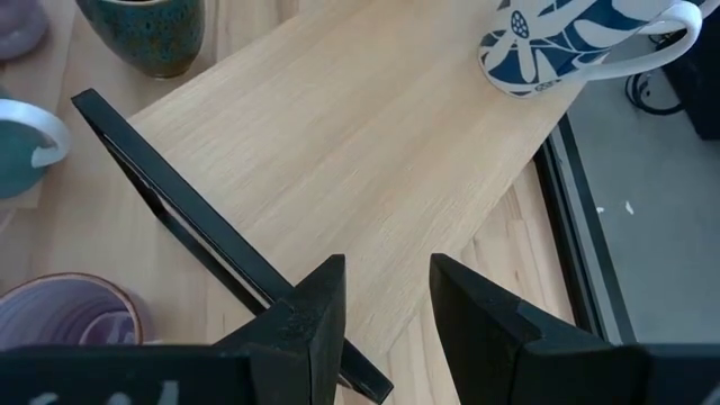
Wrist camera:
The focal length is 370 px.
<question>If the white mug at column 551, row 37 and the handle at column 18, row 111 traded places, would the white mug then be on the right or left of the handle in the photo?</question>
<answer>Left.</answer>
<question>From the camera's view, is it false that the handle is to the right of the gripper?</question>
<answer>Yes.</answer>
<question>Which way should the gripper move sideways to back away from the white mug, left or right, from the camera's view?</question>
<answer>Left.</answer>
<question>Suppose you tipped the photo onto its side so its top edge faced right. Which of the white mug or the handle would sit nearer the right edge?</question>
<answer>The white mug.</answer>
